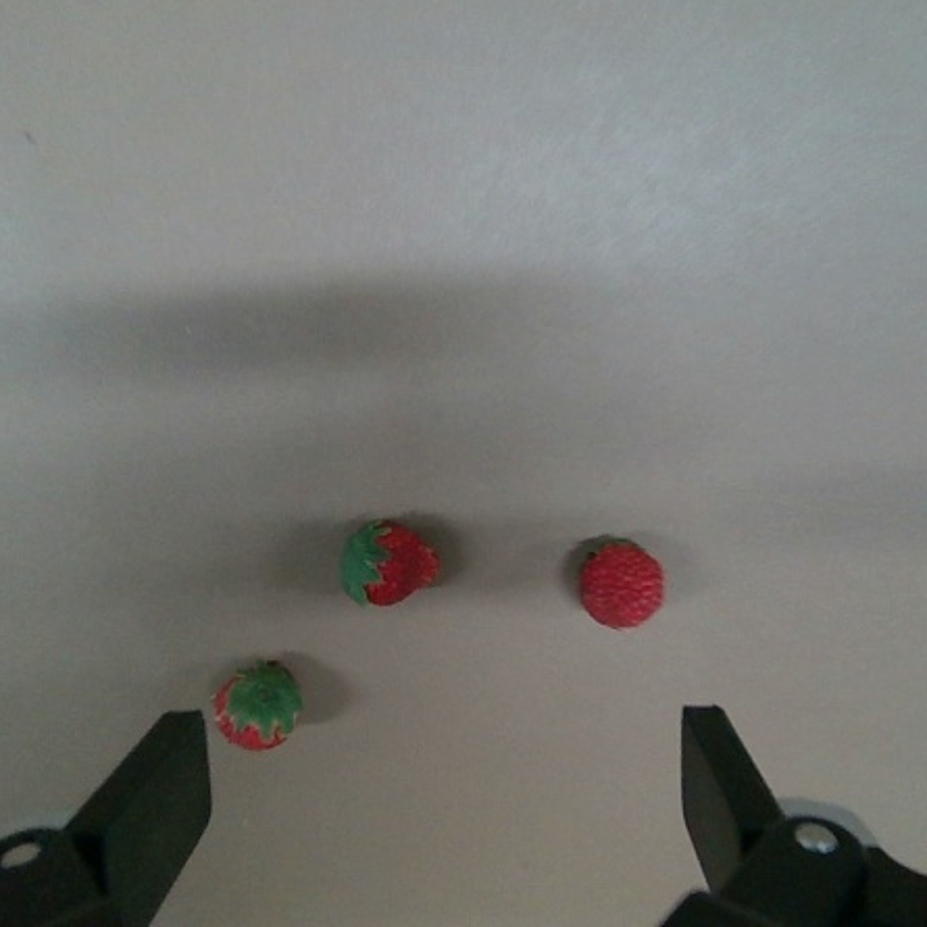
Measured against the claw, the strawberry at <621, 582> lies right.
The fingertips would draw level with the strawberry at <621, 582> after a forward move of 12.5 centimeters.
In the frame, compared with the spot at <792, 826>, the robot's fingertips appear higher.
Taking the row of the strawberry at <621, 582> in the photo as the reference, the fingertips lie below it.
